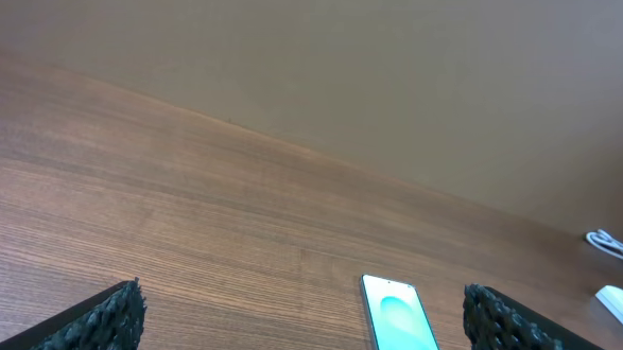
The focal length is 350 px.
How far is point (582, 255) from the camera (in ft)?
2.315

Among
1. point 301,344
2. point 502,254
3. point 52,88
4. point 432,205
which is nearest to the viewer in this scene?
point 301,344

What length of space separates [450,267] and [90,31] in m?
0.638

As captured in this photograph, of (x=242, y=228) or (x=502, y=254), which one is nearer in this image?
(x=242, y=228)

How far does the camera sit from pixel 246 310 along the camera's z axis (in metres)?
0.296

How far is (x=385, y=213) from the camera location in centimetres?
54.0

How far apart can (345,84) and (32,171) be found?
0.444 m

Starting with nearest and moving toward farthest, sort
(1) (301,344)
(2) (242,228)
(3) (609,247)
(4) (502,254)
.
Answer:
(1) (301,344), (2) (242,228), (4) (502,254), (3) (609,247)

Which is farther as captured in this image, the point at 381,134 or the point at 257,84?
the point at 381,134

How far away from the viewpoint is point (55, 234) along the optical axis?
0.288 metres

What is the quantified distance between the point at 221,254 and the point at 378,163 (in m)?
0.404

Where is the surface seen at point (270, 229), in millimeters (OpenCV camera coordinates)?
(-48, 64, 402)

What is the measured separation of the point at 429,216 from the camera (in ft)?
1.922

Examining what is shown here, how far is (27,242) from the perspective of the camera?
27.3cm

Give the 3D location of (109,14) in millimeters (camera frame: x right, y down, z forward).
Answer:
(-302, -241, 513)

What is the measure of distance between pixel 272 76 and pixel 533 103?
1.553 feet

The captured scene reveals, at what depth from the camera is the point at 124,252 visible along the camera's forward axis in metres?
0.300

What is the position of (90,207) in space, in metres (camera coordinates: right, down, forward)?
(-0.213, 0.031, 0.329)

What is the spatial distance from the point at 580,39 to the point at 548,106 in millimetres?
116

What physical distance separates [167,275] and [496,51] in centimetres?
59.5

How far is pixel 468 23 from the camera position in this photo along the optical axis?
0.551m

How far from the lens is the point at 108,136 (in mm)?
439
